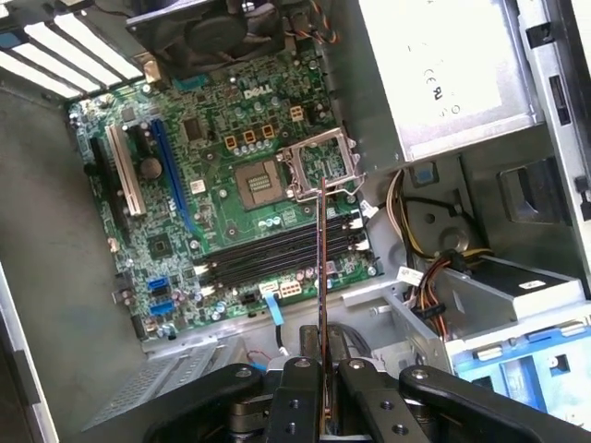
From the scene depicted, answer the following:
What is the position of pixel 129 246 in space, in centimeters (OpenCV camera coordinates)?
(-16.2, 2.1, 35.4)

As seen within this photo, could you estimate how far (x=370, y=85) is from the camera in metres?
0.229

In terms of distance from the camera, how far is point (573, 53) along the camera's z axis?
19.0 centimetres

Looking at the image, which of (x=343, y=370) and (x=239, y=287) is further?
(x=239, y=287)

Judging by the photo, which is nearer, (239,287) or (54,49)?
(54,49)

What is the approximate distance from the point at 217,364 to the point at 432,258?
0.213m

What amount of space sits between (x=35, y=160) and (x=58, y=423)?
198mm

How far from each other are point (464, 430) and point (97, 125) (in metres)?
0.378

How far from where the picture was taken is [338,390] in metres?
0.114

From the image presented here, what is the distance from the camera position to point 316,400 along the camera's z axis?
91mm

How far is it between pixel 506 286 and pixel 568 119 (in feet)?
0.339

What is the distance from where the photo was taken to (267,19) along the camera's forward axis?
24.7cm

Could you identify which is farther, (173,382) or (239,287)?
(239,287)

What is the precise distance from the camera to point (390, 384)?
0.106m

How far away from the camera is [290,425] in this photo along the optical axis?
8.0 centimetres

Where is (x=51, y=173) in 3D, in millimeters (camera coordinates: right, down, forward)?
(-208, -44, 307)

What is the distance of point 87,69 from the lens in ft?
1.004

